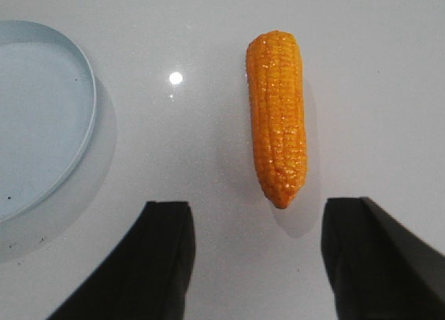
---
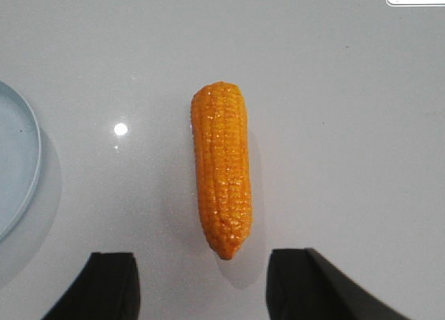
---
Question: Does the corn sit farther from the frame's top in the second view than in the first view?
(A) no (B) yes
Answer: B

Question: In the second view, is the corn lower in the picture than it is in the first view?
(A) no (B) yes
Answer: B

